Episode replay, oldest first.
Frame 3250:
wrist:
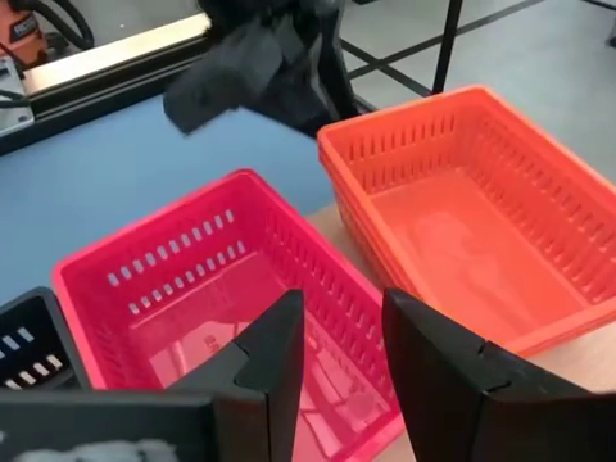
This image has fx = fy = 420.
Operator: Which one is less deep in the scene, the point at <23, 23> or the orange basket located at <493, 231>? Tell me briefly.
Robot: Closer: the orange basket located at <493, 231>
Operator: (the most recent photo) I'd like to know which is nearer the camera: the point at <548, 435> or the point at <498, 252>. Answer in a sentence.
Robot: The point at <548, 435> is nearer the lens.
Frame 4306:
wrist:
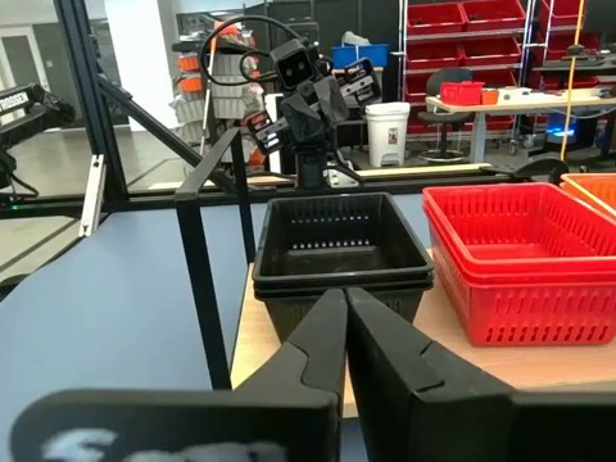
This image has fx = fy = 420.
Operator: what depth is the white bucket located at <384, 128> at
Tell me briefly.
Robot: Close to 3976 mm.
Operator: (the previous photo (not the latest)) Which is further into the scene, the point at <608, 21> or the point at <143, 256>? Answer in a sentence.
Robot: I think the point at <608, 21>.
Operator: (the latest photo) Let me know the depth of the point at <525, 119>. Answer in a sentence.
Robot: I'd say 3930 mm.
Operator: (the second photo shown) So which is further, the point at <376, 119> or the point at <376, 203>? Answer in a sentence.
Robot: The more distant is the point at <376, 119>.
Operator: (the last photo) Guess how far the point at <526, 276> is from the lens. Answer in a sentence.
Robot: The depth is 236 mm.
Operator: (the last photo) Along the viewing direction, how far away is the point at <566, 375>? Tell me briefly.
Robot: Around 248 mm.
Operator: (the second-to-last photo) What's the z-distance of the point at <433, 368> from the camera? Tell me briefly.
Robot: Somewhere near 74 mm.
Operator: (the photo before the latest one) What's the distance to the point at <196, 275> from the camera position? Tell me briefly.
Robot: 254 mm, roughly.
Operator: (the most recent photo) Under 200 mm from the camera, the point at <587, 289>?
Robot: No
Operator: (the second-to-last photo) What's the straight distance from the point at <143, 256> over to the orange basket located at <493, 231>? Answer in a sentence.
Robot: I'd say 210 mm.
